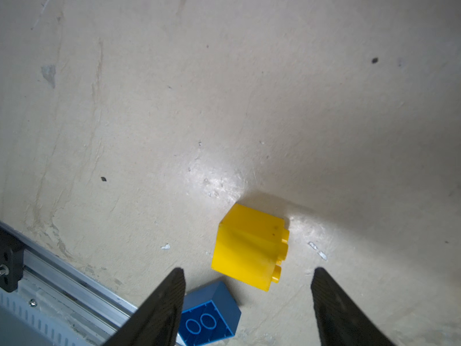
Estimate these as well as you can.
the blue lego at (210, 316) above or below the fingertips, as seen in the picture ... below
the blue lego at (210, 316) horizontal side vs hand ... left
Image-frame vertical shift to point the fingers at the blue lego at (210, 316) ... down
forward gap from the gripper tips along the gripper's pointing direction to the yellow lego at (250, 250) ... 1 inch
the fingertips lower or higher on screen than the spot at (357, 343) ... higher
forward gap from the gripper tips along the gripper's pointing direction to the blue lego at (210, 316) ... 1 inch
